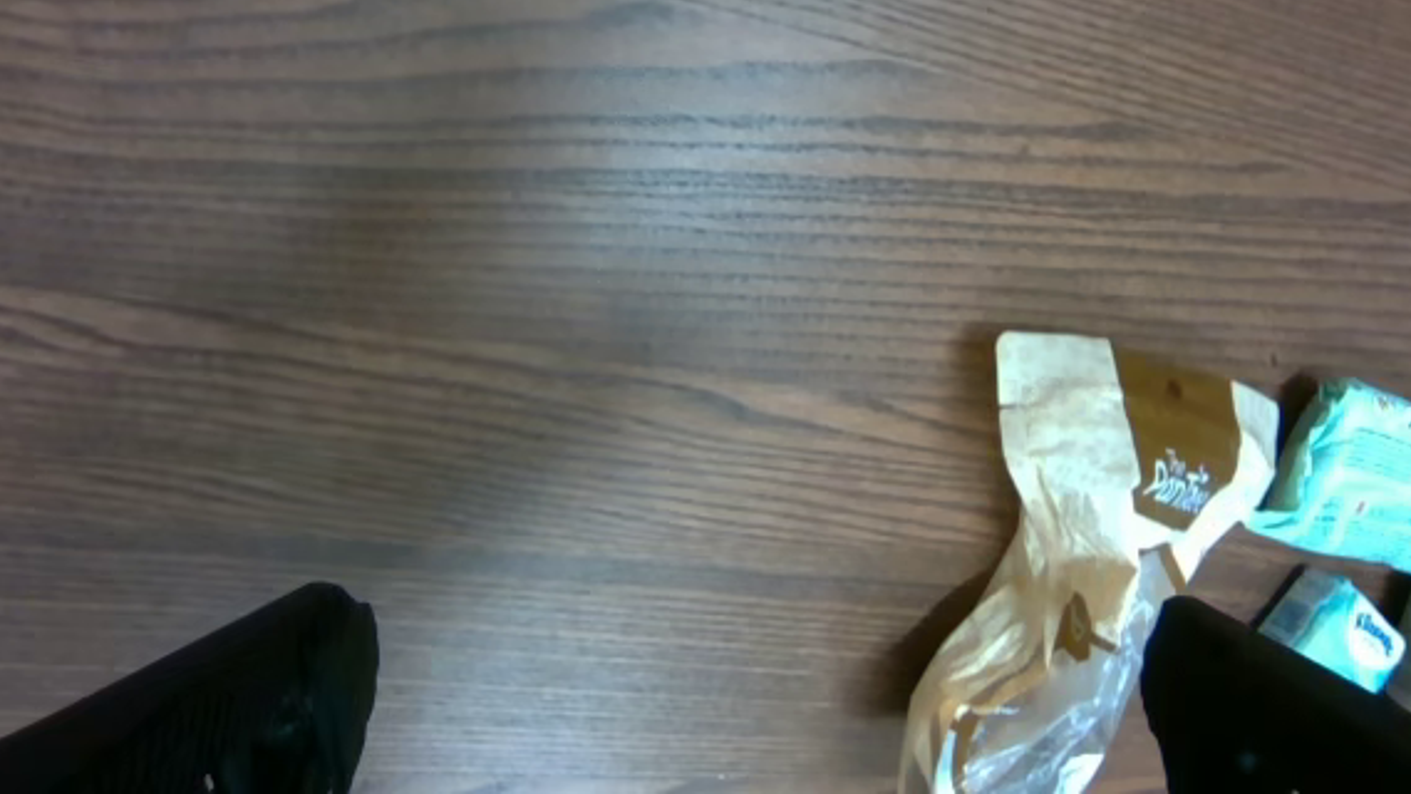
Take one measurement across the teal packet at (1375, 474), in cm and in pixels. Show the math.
Actual size ≈ 7.5 cm
Opposite edges: (1349, 560), (1400, 397)
Size in the image = √((1400 − 1349)² + (560 − 397)²) = 171 px
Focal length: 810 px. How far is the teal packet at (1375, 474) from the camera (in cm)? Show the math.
Depth = focal length × actual size ÷ size in the image = 810 × 7.5 ÷ 171 = 35.5 cm
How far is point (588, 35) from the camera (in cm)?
25.6
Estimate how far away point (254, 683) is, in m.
0.076
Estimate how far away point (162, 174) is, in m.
0.235
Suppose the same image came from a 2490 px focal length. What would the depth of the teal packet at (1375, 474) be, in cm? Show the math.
Depth = focal length × actual size ÷ size in the image = 2490 × 7.5 ÷ 171 = 109.2 cm
